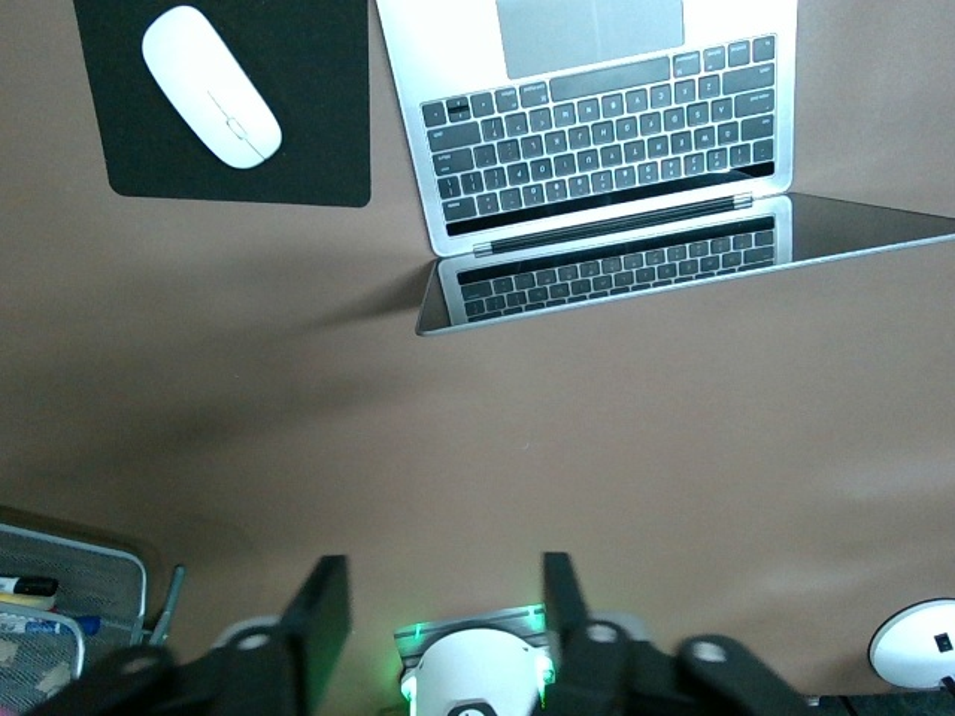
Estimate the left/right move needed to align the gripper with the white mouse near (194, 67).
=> 7.7 in to the left
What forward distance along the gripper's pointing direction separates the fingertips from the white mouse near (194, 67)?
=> 10.5 in
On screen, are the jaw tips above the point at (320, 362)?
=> no
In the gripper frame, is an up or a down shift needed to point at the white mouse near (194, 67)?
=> up
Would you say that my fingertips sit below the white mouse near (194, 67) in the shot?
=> yes
